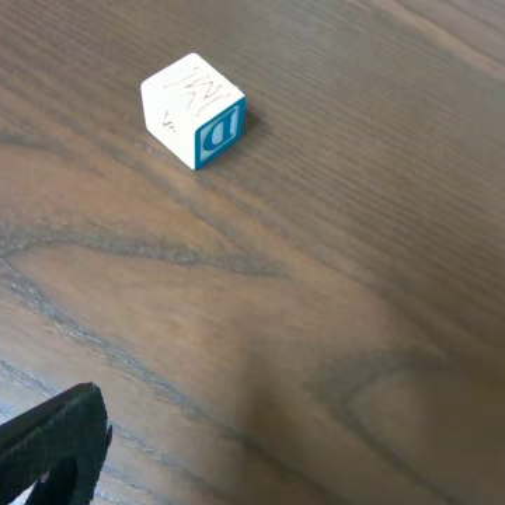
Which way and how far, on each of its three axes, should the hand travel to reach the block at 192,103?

left: 5.1 centimetres / up: 5.0 centimetres / forward: 11.2 centimetres

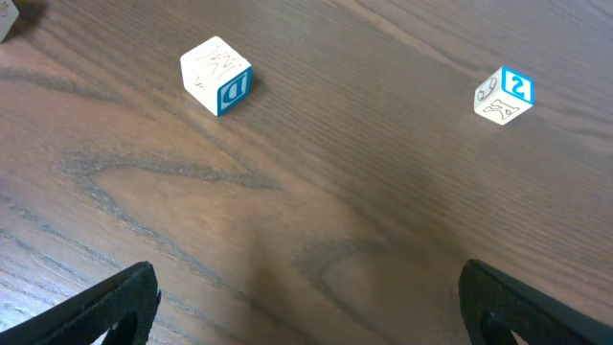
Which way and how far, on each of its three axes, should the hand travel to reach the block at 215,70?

left: 5.1 centimetres / up: 5.0 centimetres / forward: 11.2 centimetres

